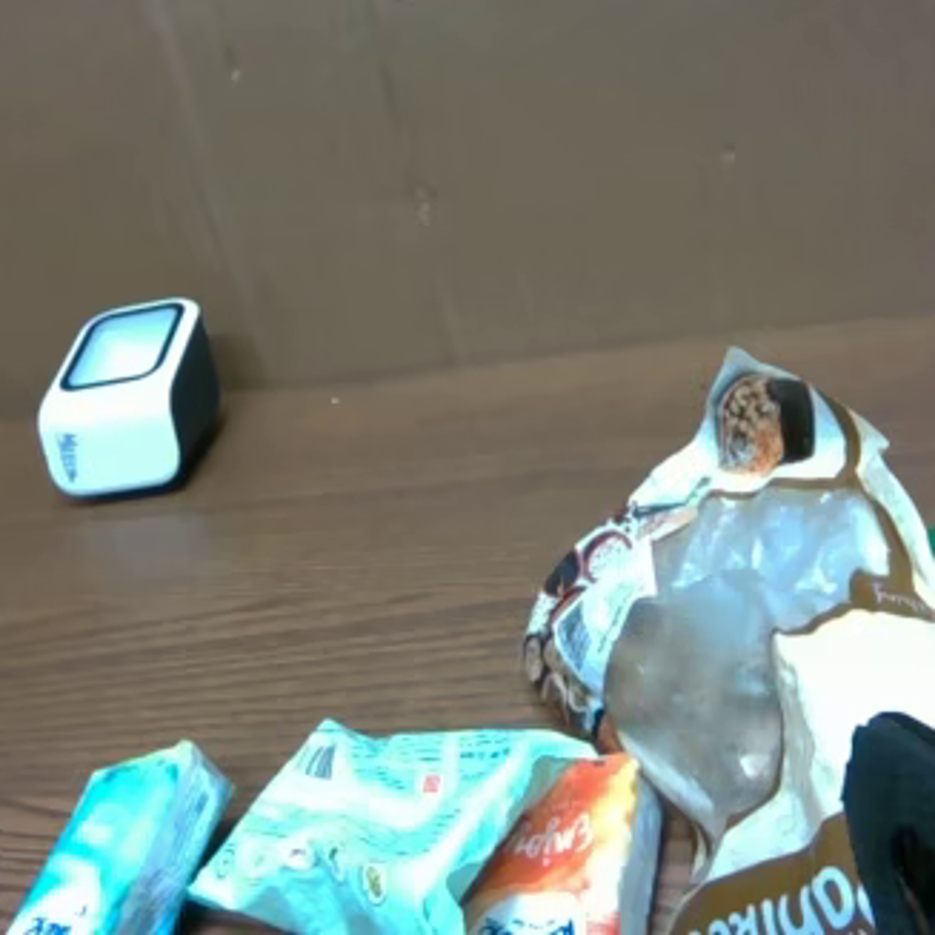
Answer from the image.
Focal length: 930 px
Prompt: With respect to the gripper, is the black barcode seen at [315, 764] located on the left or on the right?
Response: Left.

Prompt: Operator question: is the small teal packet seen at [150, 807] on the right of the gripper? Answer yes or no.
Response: No.

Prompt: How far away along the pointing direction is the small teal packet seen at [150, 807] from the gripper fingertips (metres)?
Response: 0.145 metres.

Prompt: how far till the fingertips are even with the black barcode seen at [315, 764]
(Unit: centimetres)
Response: 16.5 centimetres.

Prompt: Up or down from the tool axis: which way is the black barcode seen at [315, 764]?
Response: Down.

